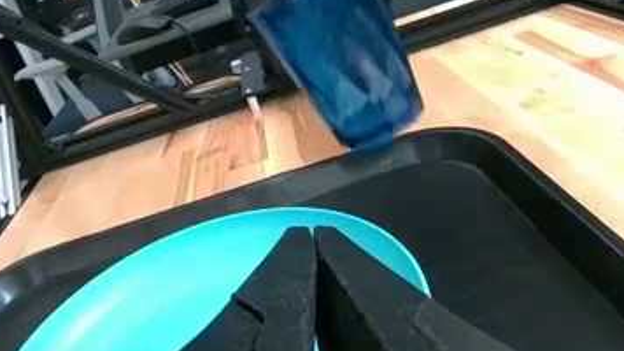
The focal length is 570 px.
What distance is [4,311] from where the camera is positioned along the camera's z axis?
45.1 centimetres

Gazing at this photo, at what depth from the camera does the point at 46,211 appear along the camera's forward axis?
62.0cm

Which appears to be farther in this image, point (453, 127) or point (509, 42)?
point (509, 42)

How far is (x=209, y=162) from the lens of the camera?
0.614m

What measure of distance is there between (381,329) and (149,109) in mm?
781

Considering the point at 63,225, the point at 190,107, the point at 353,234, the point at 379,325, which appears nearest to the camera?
the point at 379,325

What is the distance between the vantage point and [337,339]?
8.5 centimetres

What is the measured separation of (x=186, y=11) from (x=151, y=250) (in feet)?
2.845

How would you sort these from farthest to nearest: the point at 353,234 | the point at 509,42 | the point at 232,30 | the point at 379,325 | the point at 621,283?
1. the point at 232,30
2. the point at 509,42
3. the point at 353,234
4. the point at 621,283
5. the point at 379,325

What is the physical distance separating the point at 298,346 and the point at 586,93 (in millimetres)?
516

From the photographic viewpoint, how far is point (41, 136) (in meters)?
0.725

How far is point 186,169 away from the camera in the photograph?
0.612m

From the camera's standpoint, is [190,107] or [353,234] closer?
[353,234]

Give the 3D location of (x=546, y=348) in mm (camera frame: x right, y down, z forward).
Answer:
(113, 84, 291)

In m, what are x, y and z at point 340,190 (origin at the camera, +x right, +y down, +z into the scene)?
(0.023, 0.012, 0.477)

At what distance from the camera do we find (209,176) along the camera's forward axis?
58.2cm

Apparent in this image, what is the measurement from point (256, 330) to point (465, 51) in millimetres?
670

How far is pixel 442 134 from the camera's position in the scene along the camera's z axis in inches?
18.78

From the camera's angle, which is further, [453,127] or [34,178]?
[34,178]

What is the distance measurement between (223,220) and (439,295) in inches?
6.22

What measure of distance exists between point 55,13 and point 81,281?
3.413 metres

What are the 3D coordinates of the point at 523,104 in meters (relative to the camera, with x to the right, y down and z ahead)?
(0.189, -0.065, 0.528)

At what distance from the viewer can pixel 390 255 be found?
0.336 metres
